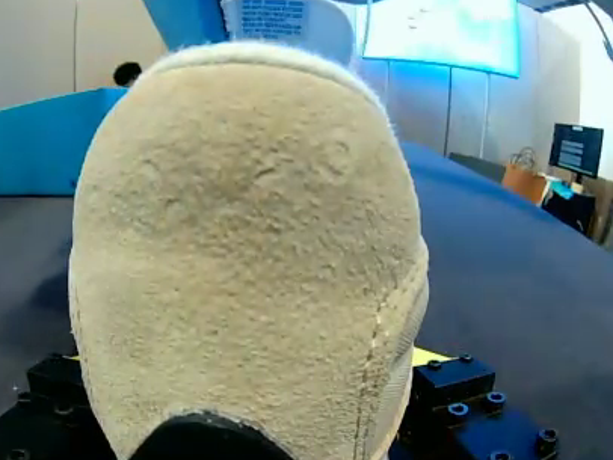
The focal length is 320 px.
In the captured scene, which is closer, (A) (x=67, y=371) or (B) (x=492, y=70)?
(A) (x=67, y=371)

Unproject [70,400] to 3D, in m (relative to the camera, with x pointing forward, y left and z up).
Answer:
(0.053, 0.055, -0.042)

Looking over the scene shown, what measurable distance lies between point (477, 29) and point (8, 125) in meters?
2.06

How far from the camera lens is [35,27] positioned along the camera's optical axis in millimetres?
1155

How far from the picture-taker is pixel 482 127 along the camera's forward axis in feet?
5.87

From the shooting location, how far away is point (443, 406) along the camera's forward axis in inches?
2.52

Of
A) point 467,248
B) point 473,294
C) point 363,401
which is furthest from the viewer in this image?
point 467,248

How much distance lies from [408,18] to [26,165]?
2000 mm

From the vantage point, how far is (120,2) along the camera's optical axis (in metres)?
1.70

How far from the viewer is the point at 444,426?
0.06m

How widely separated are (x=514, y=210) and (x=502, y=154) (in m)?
1.90

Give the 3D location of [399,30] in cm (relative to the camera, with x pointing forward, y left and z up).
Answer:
(161.5, -60.7, 119.1)

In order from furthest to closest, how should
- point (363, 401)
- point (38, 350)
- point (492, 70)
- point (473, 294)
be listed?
point (492, 70)
point (473, 294)
point (38, 350)
point (363, 401)

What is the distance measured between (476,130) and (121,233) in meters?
2.25

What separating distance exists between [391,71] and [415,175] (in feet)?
5.58

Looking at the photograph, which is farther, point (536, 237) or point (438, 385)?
point (536, 237)

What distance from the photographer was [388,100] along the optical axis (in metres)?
2.02

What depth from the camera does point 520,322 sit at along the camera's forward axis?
0.570 feet

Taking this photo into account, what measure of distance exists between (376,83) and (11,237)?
7.066 ft

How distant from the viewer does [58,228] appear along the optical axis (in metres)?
0.26

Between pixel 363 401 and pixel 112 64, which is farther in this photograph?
pixel 112 64

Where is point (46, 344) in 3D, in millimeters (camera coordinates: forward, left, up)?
(121, 137, -65)

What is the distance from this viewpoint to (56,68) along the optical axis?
57.49 inches
